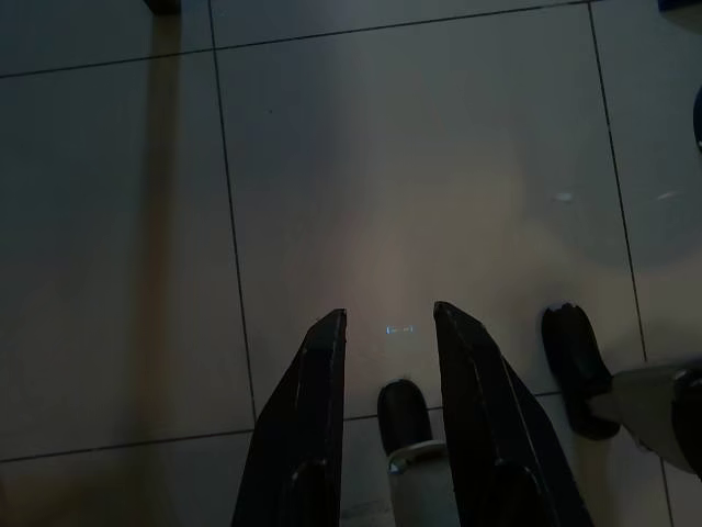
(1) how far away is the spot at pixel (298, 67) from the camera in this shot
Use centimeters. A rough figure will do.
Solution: 64 cm
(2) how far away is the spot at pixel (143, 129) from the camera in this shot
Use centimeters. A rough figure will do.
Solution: 64 cm
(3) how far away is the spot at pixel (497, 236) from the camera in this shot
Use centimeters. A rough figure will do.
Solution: 62 cm
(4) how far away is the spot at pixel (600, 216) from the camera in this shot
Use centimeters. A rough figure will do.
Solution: 63 cm
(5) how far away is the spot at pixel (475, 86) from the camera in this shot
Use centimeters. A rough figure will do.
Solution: 63 cm
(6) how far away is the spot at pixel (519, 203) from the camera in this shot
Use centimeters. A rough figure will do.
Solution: 63 cm
